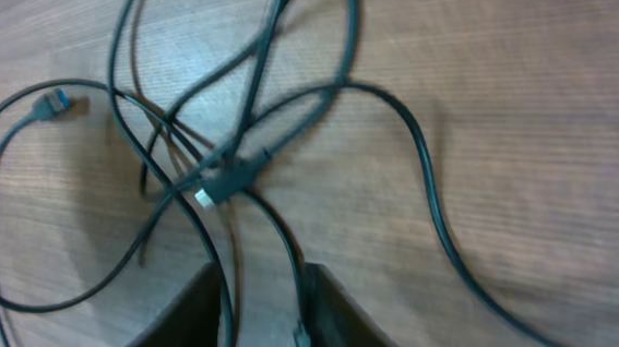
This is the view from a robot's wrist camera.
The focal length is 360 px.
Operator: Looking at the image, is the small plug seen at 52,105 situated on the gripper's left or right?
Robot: left
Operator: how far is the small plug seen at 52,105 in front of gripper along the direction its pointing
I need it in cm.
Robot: 14.3
